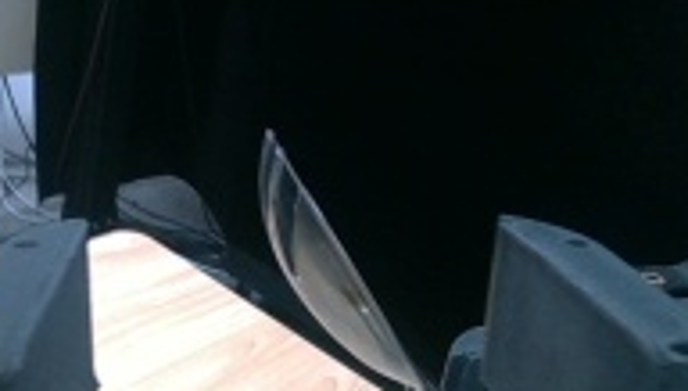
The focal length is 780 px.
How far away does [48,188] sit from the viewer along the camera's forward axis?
151.4 cm

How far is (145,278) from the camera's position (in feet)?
2.013

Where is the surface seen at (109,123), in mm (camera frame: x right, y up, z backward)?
(-457, 140, -1470)

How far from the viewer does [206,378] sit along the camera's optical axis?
0.528 metres

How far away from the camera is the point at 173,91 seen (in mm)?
1587

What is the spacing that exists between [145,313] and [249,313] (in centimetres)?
8.5

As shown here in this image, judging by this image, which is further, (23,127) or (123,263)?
(23,127)

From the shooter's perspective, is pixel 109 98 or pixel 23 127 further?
pixel 23 127

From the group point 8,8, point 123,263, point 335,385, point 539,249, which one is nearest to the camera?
point 539,249

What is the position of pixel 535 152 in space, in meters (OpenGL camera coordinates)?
(0.272, 0.061, -1.204)

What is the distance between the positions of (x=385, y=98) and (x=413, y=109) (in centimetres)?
5.6

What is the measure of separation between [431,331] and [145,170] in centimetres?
69.8

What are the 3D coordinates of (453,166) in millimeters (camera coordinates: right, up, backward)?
(166, 44, -1283)

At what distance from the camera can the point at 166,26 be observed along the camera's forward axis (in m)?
1.505

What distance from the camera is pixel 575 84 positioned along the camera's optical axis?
1151 mm

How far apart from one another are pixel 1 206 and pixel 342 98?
0.883 meters

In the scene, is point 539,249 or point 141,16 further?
point 141,16

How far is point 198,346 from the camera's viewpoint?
1.824 ft

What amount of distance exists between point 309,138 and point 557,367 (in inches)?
53.68

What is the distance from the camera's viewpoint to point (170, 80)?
156.9cm

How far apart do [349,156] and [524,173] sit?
316 mm

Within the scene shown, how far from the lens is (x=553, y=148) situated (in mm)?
1186

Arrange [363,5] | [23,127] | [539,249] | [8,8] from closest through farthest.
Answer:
[539,249], [363,5], [8,8], [23,127]
